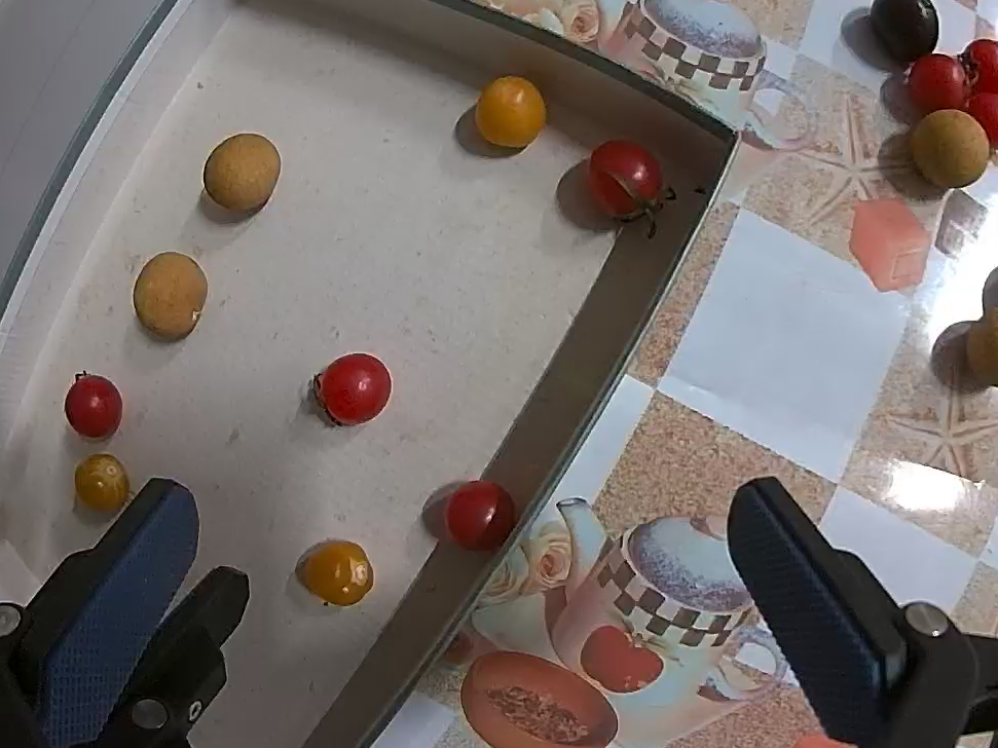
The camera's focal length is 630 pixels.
Considering only the image's vertical axis, the way the yellow cherry tomato @ <513, 106> lies from the tray @ <427, 250> is up.
Looking at the image, the red tomato @ <90, 403> is positioned relative to the yellow cherry tomato @ <513, 106> in this vertical direction: down.
To place the tray @ <427, 250> at the red tomato @ <90, 403>, the robot would have to move it horizontally to the left in the image.
Carrying the red tomato @ <90, 403> to the yellow cherry tomato @ <513, 106> means a horizontal move to the right in the frame.
